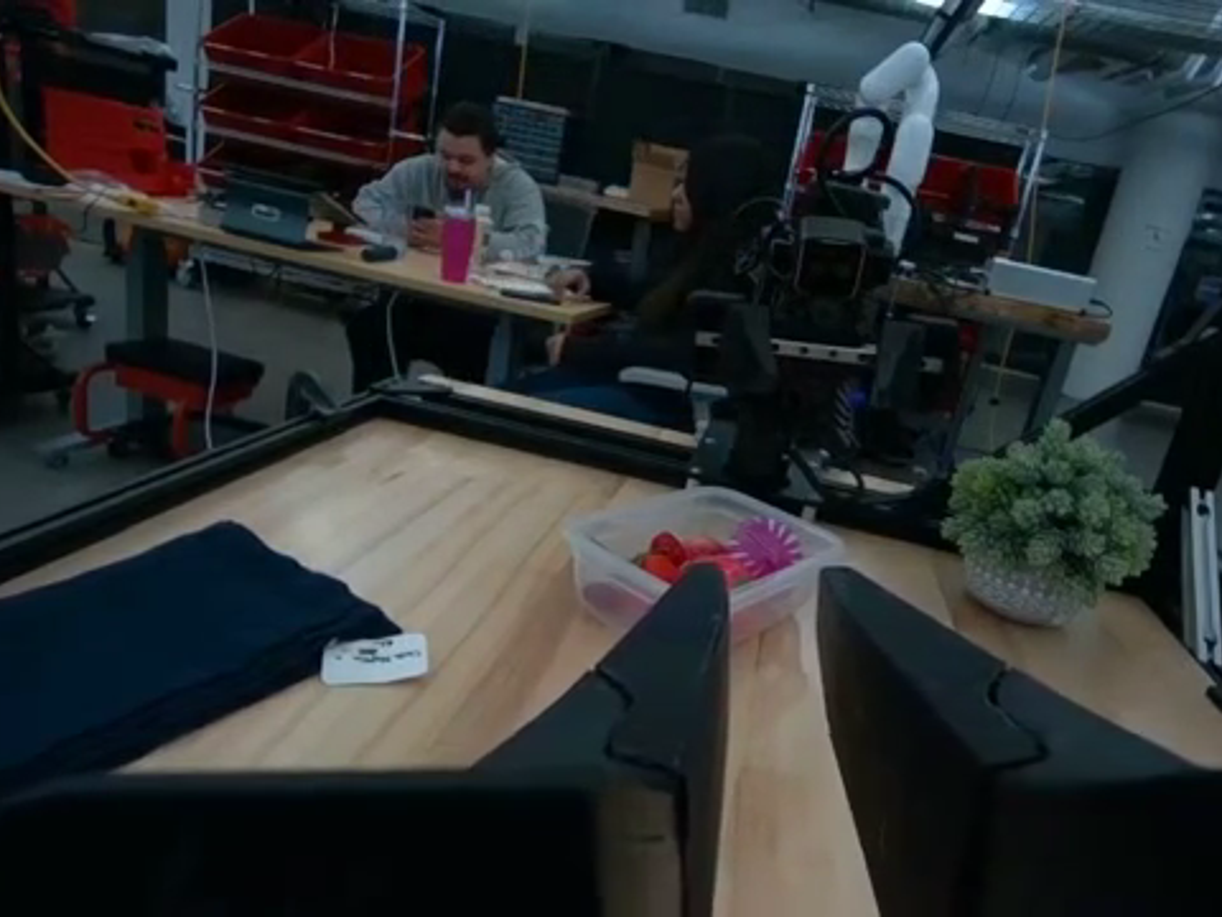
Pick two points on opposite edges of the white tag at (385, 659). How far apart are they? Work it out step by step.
True size ≈ 5.0 cm
Edge pixels: (323, 667), (426, 654)
Size in the image = √((426 - 323)² + (667 - 654)²) = 104 px
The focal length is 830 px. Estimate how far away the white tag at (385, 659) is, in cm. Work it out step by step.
Depth = focal length · true size / size in the image = 830 · 5.0 / 104 = 39.9 cm
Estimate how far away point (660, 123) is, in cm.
528.3
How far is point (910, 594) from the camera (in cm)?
65.0
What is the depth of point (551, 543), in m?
0.606
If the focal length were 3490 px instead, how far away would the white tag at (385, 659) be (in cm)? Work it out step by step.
Depth = focal length · true size / size in the image = 3490 · 5.0 / 104 = 167.8 cm
